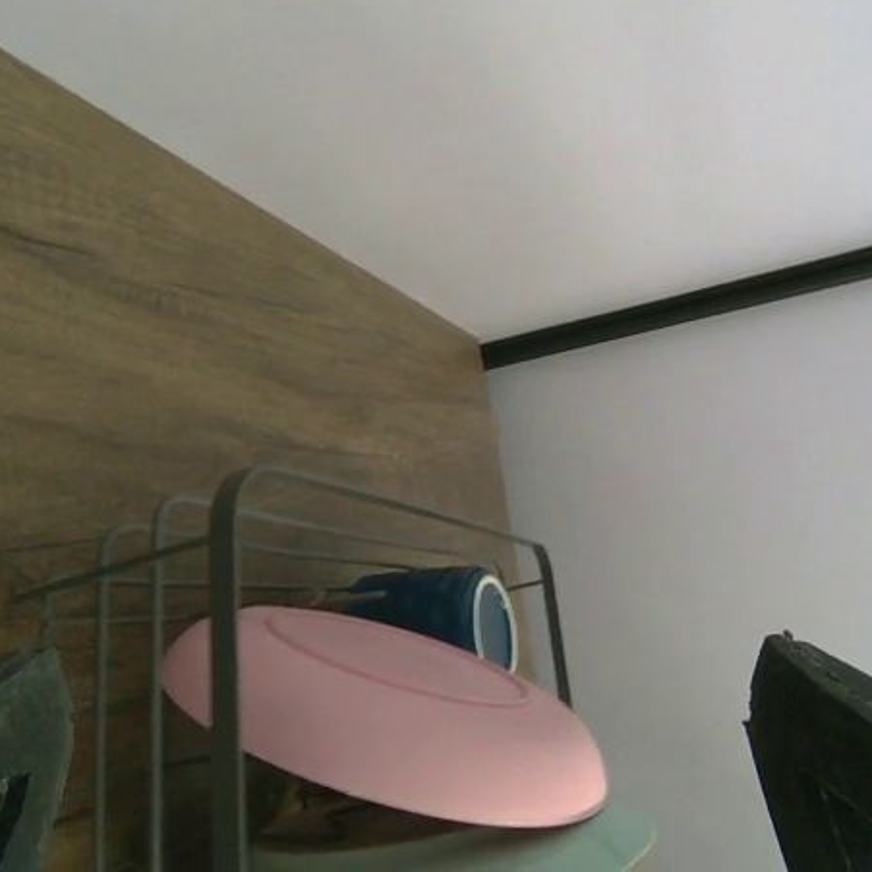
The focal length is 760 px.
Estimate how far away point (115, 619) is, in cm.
32.6
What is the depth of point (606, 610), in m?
0.90
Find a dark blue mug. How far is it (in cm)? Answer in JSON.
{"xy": [459, 606], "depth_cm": 46.1}
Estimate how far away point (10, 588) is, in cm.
28.9
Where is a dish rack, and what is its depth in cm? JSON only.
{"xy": [234, 513], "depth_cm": 23.1}
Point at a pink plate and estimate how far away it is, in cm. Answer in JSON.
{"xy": [368, 708], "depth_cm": 27.1}
